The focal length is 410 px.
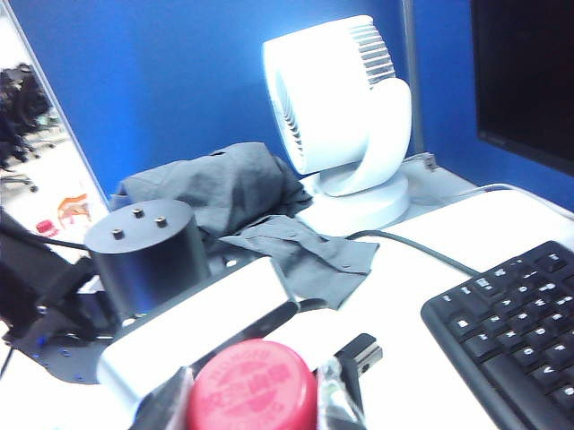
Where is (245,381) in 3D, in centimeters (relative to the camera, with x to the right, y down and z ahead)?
(-1.1, 3.8, 9.2)

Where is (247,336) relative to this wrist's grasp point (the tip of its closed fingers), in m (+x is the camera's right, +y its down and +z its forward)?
(-0.008, 0.010, 0.062)

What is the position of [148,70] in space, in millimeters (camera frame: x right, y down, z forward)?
(-218, -218, 623)

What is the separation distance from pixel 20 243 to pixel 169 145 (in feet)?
1.417

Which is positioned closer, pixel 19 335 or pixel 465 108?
pixel 19 335

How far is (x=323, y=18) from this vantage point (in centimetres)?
65.6

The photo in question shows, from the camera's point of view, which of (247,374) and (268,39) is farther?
(268,39)

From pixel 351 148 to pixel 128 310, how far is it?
0.374 m

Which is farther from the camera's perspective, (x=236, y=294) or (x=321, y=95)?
(x=321, y=95)

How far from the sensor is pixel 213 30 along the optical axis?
622mm

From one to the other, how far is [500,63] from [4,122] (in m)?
3.516

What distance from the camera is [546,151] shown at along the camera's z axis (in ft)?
1.049

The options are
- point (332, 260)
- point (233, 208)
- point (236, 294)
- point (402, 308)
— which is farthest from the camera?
point (233, 208)

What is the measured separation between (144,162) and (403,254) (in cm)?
44.4

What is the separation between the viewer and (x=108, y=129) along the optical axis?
641 millimetres

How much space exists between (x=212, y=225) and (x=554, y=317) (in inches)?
14.49

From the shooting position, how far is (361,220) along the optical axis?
56.9cm

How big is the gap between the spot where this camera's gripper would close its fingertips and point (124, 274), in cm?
14.1

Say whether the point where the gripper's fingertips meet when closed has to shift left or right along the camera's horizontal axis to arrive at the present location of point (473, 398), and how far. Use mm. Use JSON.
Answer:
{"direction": "right", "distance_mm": 148}

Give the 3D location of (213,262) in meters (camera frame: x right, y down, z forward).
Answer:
(-0.102, 0.063, 0.526)

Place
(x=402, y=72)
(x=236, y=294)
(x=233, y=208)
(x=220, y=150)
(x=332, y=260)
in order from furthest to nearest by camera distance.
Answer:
(x=402, y=72) > (x=220, y=150) > (x=233, y=208) > (x=332, y=260) > (x=236, y=294)

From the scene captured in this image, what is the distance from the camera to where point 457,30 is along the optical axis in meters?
0.576

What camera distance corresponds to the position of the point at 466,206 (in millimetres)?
534

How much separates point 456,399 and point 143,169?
1.852ft

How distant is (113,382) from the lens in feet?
0.463

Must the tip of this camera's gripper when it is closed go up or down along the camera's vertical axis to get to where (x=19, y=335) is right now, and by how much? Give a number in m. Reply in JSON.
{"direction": "down", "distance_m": 0.041}

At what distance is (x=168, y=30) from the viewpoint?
60.7 centimetres
